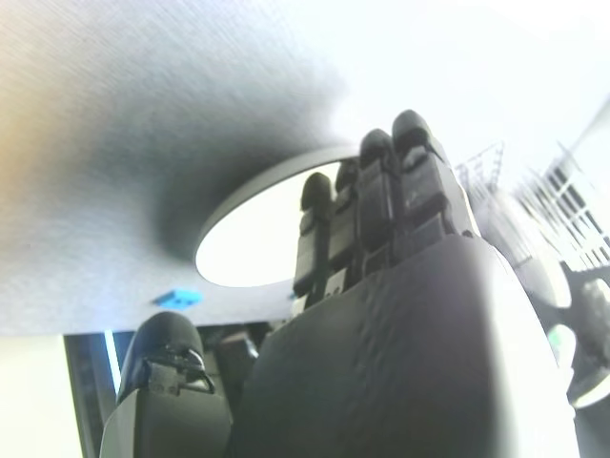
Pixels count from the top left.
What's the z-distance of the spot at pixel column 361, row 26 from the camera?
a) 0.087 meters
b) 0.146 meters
b
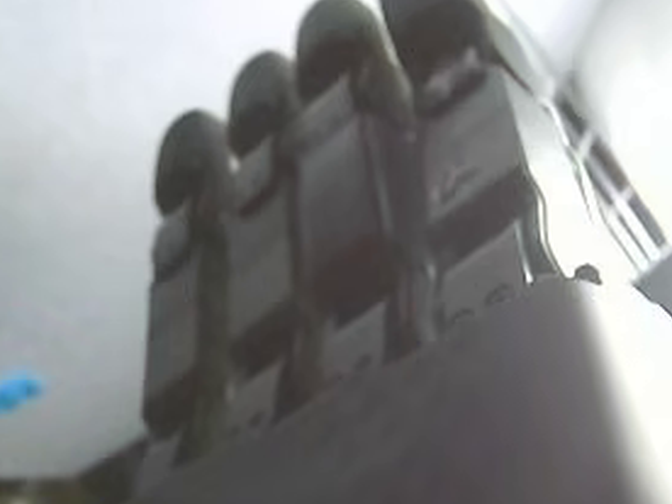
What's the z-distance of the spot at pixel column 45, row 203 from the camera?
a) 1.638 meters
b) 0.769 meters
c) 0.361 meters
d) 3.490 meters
c
